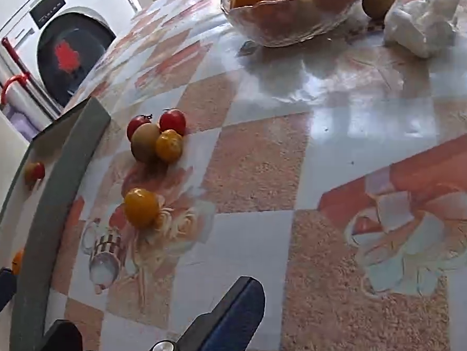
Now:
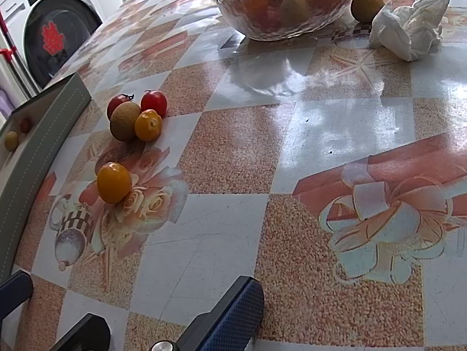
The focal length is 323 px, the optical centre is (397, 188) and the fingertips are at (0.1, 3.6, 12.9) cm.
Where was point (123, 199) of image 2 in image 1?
[151, 221]
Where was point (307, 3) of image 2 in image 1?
[316, 6]
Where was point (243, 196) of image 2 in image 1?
[268, 213]
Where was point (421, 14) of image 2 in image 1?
[434, 7]
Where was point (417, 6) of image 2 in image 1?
out of view
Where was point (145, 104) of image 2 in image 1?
[164, 124]
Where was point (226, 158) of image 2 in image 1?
[249, 175]
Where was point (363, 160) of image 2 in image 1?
[385, 169]
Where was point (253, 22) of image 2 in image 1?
[263, 30]
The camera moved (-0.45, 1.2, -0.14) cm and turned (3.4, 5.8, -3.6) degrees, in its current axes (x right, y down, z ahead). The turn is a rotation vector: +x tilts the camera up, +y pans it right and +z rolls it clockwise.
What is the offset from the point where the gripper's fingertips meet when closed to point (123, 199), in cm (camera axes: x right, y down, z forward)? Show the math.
Same point in image 1: (151, 221)
Lens distortion: too large to triangulate
Depth ≈ 13.6 cm
Right of the camera ≈ -15.8 cm
Down from the camera ≈ 0.6 cm
Offset = (right, down, depth) - fingertips = (-15.8, 0.6, 13.6) - (0.1, 3.6, 12.9) = (-15.9, -3.0, 0.7) cm
Would closing now pinch that exact spot? no
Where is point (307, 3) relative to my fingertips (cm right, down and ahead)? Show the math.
Same point in image 1: (316, 6)
Lens distortion: too large to triangulate
Depth ≈ 18.7 cm
Right of the camera ≈ -6.1 cm
Down from the camera ≈ -12.5 cm
Offset = (right, down, depth) - fingertips = (-6.1, -12.5, 18.7) - (0.1, 3.6, 12.9) = (-6.2, -16.1, 5.8) cm
Would closing now pinch that exact spot? no
